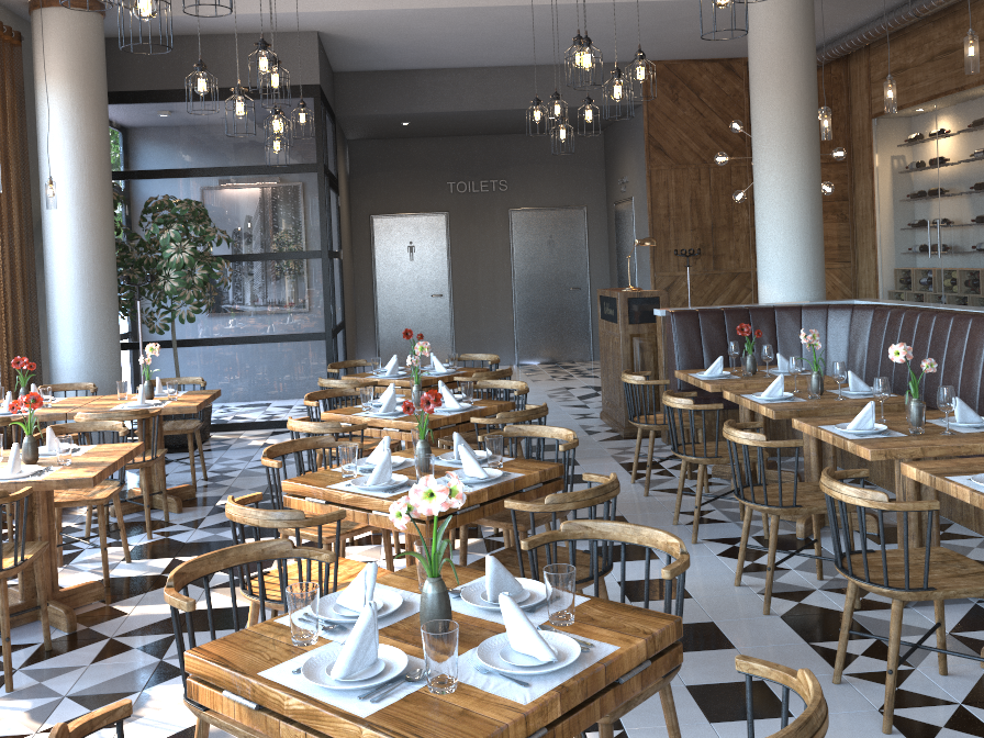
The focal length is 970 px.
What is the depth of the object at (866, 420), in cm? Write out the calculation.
Edge pixels: (820, 426), (902, 436)
True size ≈ 39.1 cm
Apparent size = √((902 − 820)² + (436 − 426)²) = 83 px
Depth = focal length × true size ÷ apparent size = 970 × 39.1 ÷ 83 = 457.0 cm
